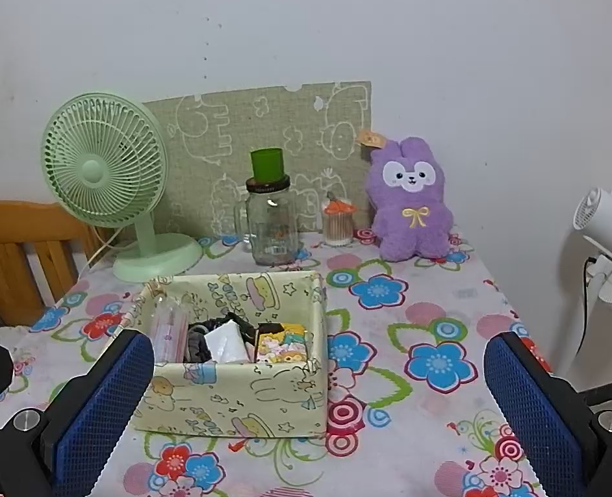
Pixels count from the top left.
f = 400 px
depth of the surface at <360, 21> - 0.622 m.
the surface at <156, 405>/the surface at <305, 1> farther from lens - The surface at <305, 1>.
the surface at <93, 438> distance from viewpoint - 0.074 m.
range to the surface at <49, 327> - 0.524 m.
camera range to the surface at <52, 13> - 0.609 m.
